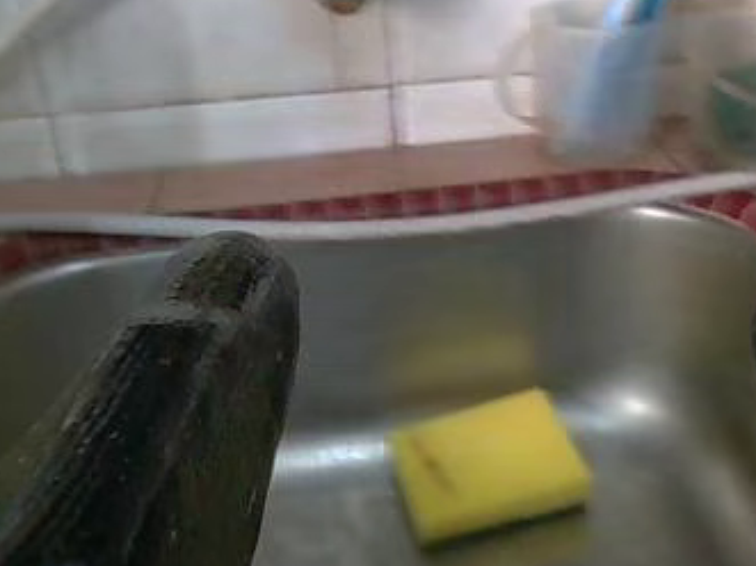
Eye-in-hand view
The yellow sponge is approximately 9.4 cm in width.
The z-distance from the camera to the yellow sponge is 49.0 cm.
